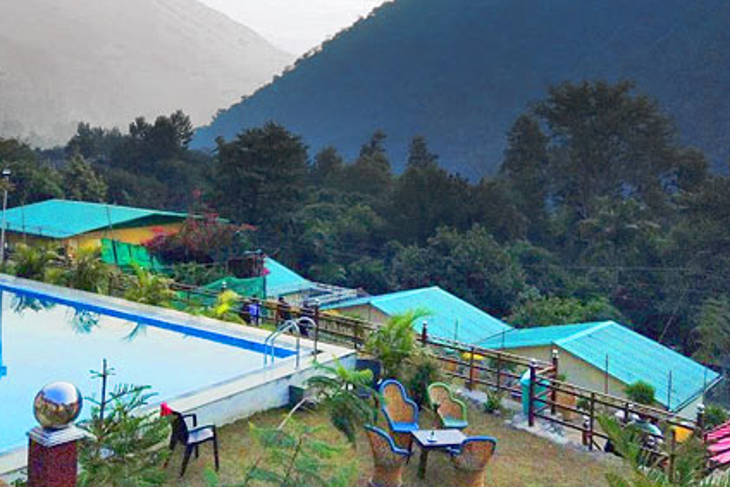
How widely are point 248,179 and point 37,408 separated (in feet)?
124

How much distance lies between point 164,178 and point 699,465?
5489 centimetres

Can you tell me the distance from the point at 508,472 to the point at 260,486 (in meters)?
3.32

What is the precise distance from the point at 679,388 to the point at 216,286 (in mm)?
11172

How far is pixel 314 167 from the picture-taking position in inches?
2298

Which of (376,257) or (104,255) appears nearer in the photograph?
(104,255)

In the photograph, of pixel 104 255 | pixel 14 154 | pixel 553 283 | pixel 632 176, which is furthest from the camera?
pixel 632 176

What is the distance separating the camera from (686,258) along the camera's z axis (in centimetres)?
3825

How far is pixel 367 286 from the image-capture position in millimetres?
35672

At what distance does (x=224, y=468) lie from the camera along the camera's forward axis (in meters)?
8.07

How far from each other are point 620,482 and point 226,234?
22901 mm

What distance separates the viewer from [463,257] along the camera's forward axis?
33.7m

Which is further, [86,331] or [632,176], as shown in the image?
[632,176]

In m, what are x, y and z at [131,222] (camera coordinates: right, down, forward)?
(-8.71, -0.78, 29.85)

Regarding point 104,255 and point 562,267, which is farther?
point 562,267

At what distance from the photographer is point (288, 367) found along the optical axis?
1056 centimetres

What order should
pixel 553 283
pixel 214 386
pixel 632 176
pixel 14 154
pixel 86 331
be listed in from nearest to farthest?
1. pixel 214 386
2. pixel 86 331
3. pixel 553 283
4. pixel 14 154
5. pixel 632 176

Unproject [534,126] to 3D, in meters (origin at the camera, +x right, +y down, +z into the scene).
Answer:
(12.03, -8.30, 55.78)

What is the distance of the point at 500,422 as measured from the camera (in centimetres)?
996

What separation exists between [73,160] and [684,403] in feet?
117

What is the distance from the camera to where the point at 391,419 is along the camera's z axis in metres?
8.35

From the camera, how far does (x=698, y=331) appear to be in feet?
101

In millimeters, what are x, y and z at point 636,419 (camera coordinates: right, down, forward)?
(3397, 2195, 10000)
